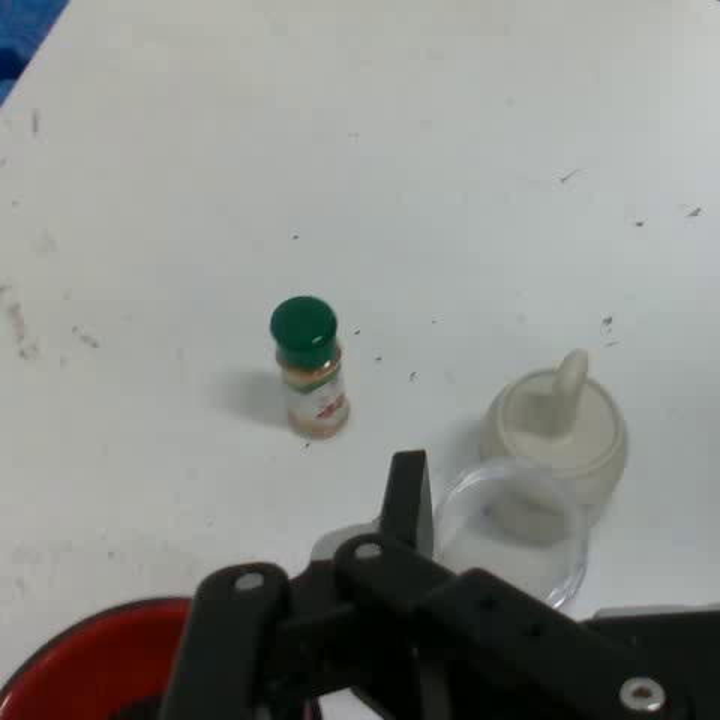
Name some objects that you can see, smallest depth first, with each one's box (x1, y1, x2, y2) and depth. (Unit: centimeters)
1. red bowl: [0, 598, 190, 720]; 44.3 cm
2. green lid spice jar: [270, 297, 350, 438]; 48.8 cm

